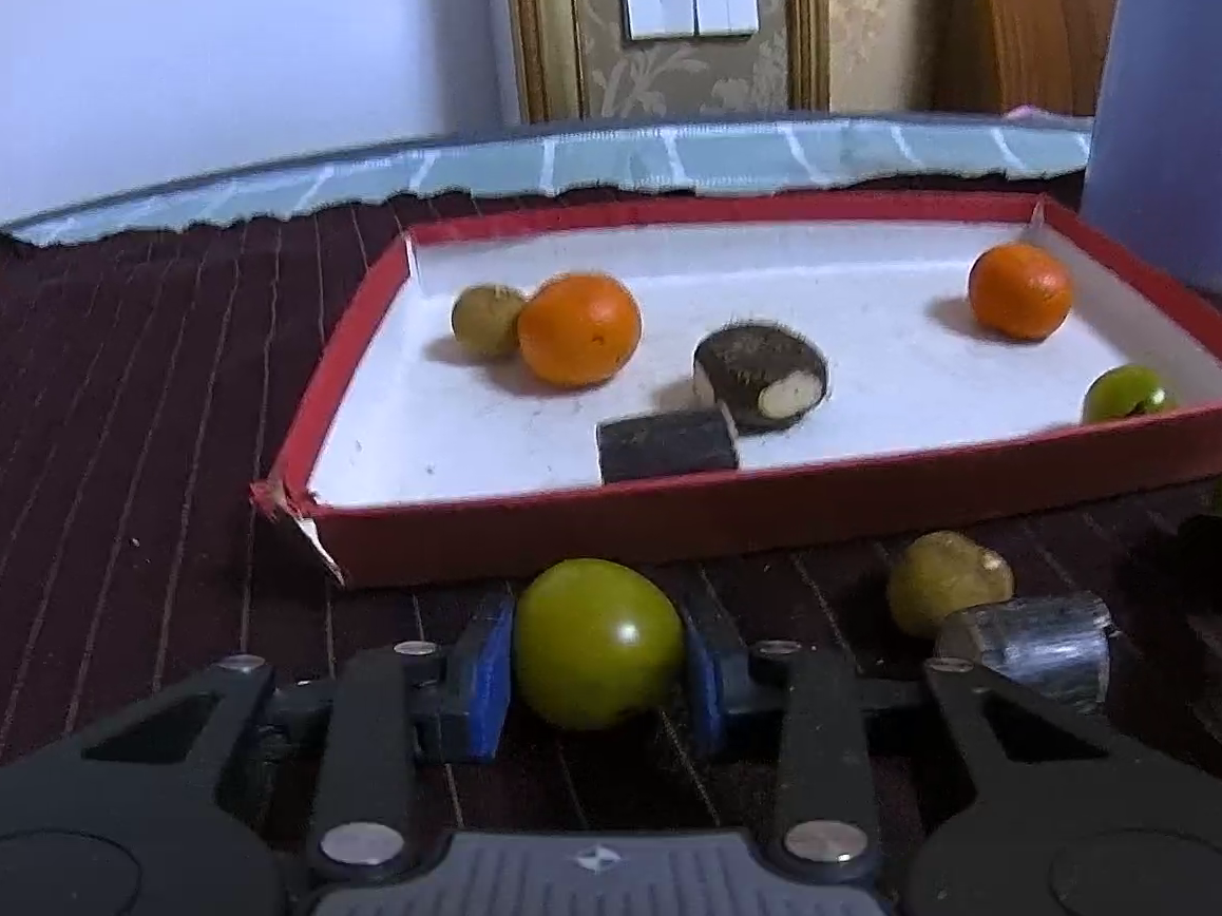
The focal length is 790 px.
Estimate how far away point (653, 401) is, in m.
0.27
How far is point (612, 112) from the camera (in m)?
0.89
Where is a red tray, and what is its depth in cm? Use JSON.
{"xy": [816, 495], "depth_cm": 19.0}
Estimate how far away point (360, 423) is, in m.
0.25
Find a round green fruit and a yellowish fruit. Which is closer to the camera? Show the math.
Round green fruit: pixel (597, 641), depth ≈ 13.2 cm
Yellowish fruit: pixel (484, 320), depth ≈ 28.7 cm
Depths: 13.2 < 28.7
Closer to the camera: round green fruit
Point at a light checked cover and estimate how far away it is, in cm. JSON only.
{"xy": [497, 163], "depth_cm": 55.6}
